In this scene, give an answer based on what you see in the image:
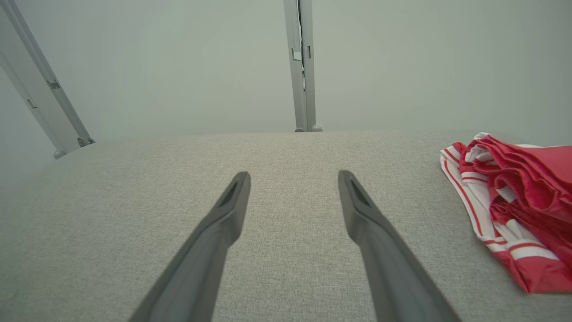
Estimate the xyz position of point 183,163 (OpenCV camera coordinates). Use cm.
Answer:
(-18.5, 0.6, 40.0)

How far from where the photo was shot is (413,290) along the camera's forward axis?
2.19 inches

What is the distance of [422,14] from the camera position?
579 mm

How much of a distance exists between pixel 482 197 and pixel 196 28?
808mm

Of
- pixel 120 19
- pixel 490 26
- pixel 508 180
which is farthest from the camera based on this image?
pixel 120 19

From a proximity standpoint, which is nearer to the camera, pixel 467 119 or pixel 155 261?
pixel 155 261

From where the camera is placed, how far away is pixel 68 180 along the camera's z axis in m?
0.405

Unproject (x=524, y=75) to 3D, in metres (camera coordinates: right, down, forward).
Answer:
(0.695, -0.244, 0.601)

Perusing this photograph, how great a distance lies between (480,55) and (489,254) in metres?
0.664

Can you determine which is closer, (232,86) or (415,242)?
(415,242)

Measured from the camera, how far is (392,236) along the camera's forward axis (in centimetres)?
7.1

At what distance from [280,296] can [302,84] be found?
66.0 centimetres

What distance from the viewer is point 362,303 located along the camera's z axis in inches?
7.10

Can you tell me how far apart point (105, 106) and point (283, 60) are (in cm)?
76.3

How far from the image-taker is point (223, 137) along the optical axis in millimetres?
488

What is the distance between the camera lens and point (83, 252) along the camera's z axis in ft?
0.836

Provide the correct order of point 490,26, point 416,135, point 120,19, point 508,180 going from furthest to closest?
1. point 120,19
2. point 490,26
3. point 416,135
4. point 508,180

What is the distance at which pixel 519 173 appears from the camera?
18.8 cm

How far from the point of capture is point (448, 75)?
2.107ft

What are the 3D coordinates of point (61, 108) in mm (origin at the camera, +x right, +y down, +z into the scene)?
(-946, -219, 892)

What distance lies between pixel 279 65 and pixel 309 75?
10.0 cm

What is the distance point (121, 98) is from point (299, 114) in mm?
706

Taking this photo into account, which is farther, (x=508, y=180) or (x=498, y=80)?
(x=498, y=80)
